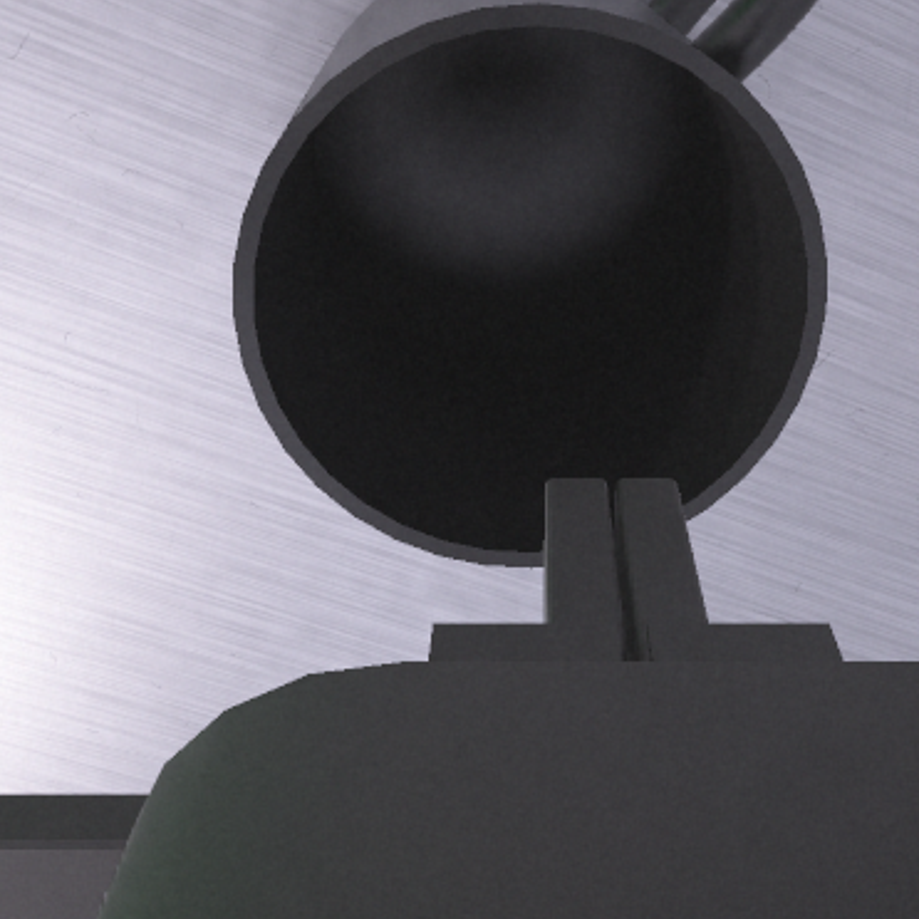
Is the gap between the fingertips and the mug @ (546, 234) smaller than 90 millimeters? True or false?
Answer:
False.
Where does the spot at pixel (194, 570) sit, left or right, with respect to the gripper?
Answer:
The side of the gripper that the spot at pixel (194, 570) is on is the left.
Relative to the TCP, is the spot at pixel (432, 6) off to the right? True or false?
Answer:
False.
I need to center on the spot at pixel (635, 268). Shift left or right?
Answer:
Relative to my fingers, the spot at pixel (635, 268) is on my right.
My hand camera: how far up or down to the spot at pixel (432, 6) from my aim? I need it in millimeters.
Answer:
In the tool frame, the up-or-down offset from the tool line to the spot at pixel (432, 6) is 55 millimeters up.
